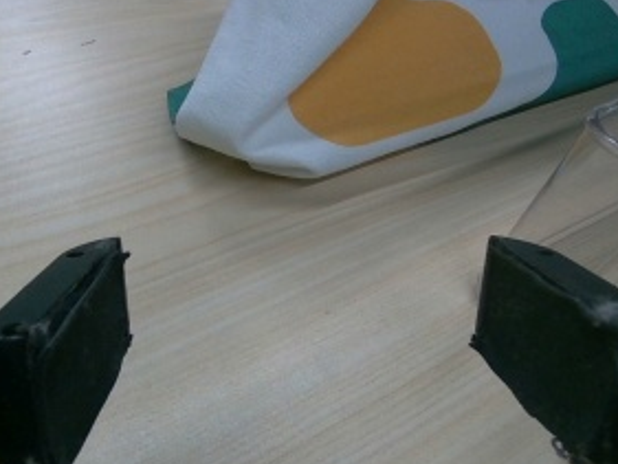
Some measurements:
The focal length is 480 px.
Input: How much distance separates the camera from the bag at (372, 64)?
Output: 20.0 cm, roughly.
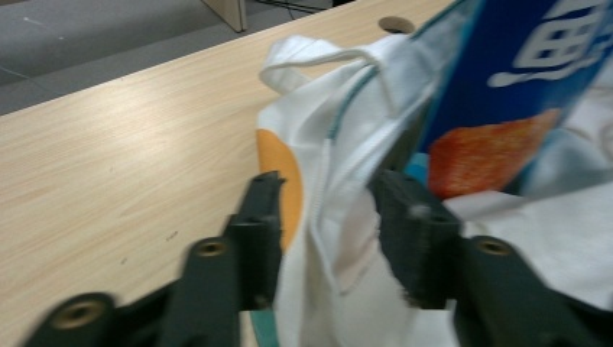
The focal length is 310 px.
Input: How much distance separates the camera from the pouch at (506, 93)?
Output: 15.7 cm, roughly.
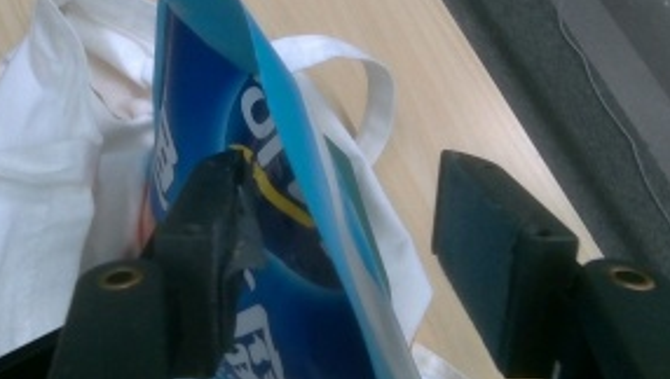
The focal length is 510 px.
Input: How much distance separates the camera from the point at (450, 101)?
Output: 40.8 cm, roughly.
